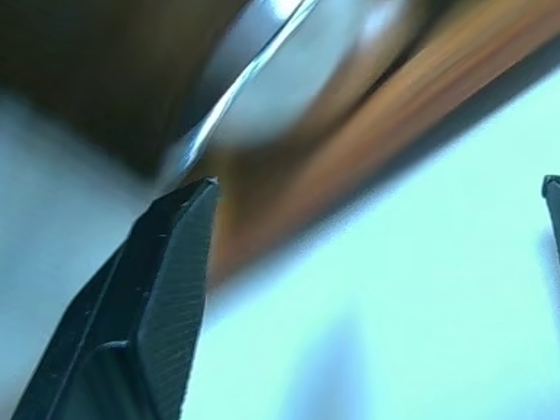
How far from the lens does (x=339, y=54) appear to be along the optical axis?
188 mm

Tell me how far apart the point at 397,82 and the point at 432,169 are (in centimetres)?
3.4

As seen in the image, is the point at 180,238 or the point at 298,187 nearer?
the point at 180,238

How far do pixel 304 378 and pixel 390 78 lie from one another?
0.325 ft

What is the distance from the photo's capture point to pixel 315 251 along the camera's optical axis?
202mm

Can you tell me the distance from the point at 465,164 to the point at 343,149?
0.052m

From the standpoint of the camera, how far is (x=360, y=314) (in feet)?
0.540

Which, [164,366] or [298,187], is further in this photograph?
[298,187]

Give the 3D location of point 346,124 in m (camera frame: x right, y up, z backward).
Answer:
(0.023, 0.030, -0.201)

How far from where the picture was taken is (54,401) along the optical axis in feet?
0.222

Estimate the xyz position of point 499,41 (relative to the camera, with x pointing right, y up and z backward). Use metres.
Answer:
(0.066, 0.051, -0.164)

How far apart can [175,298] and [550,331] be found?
76 mm

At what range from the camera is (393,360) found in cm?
14.6

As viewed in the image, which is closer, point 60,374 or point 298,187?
point 60,374

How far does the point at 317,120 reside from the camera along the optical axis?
0.667 feet

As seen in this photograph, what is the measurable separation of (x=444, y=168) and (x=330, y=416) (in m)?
0.077

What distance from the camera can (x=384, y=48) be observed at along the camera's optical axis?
18.4cm

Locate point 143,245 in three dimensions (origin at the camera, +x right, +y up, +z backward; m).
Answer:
(-0.019, -0.005, -0.084)

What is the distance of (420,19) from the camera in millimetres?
177

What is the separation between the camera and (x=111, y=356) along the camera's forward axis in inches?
2.82
